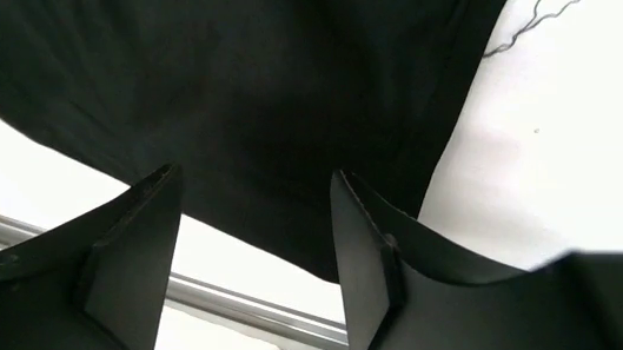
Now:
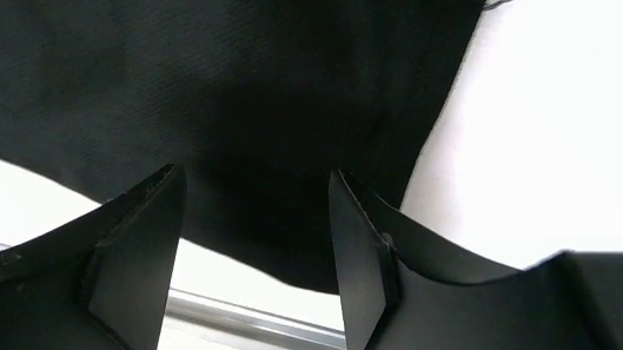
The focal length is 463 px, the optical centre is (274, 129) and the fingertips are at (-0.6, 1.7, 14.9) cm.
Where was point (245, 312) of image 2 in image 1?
[282, 313]
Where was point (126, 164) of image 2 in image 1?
[196, 174]
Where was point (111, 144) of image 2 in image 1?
[186, 157]
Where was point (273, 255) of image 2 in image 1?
[311, 257]
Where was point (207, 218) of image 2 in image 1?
[256, 219]
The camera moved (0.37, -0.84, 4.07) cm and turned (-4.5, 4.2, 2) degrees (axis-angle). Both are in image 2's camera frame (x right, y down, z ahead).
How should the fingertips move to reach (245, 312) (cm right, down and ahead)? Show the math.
Same point in image 1: (282, 313)
Lens distortion: small
Corrected for the turn = (282, 313) rotated by (4.5, -4.2, -2) degrees = (254, 272)
Disparity in y = 272 - 312 = -40 px
Pixels from centre = 272 - 129 = 143 px
Depth = (focal length · move down - pixels from centre · move ahead) / disparity = (463 · (-0.84) - 143 · 4.07) / (-40) = (-388.92 - 582.01) / (-40) = -970.93 / (-40) = 24.3 cm
Right of the camera = (x - centre x) · depth / focal length = (245 - 274) · 24.3 / 463 = -1.5 cm
Down from the camera = (y - centre y) · depth / focal length = (312 - 129) · 24.3 / 463 = 9.6 cm
From the fingertips = (right, down, depth) - fingertips = (-1.5, 9.6, 24.3) - (-0.6, 1.7, 14.9) = (-0.9, 7.9, 9.4) cm
Would the fingertips close on that exact spot? no
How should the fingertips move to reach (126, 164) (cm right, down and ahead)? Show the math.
Same point in image 1: (196, 174)
Lens distortion: small
Corrected for the turn = (196, 174) rotated by (4.5, -4.2, -2) degrees = (162, 141)
Disparity in x = 162 - 126 = 36 px
Pixels from centre = 162 - 274 = -112 px
Depth = (focal length · move right - pixels from centre · move ahead) / disparity = (463 · 0.37 - (-112) · 4.07) / 36 = (171.31 - (-455.84)) / 36 = 627.15 / 36 = 17.4 cm
Right of the camera = (x - centre x) · depth / focal length = (126 - 274) · 17.4 / 463 = -5.6 cm
Down from the camera = (y - centre y) · depth / focal length = (164 - 129) · 17.4 / 463 = 1.3 cm
From the fingertips = (right, down, depth) - fingertips = (-5.6, 1.3, 17.4) - (-0.6, 1.7, 14.9) = (-5.0, -0.4, 2.5) cm
Would the fingertips close on that exact spot? no
